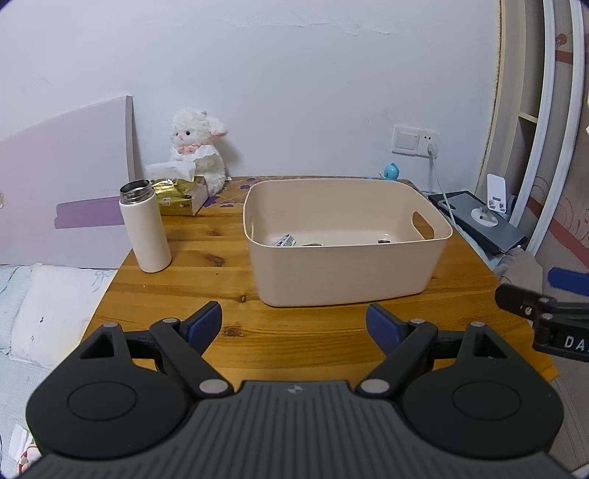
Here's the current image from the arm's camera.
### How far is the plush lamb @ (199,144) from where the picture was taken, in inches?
24.9

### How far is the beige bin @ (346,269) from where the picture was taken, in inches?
13.3

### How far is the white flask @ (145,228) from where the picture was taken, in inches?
15.3

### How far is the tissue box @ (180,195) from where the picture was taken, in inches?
22.9

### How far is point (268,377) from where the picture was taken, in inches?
11.5

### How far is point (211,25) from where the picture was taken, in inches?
21.2

